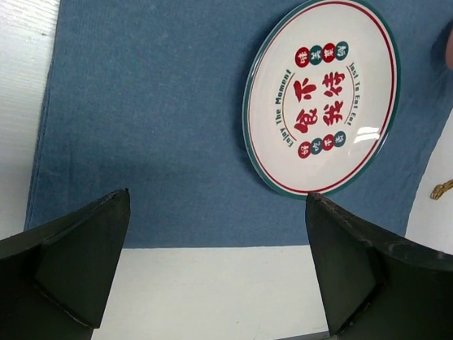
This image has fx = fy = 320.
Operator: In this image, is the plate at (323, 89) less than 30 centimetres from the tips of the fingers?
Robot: yes
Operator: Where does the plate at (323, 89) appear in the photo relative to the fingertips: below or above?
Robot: above
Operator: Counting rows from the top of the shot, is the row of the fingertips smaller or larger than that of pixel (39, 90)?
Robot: larger
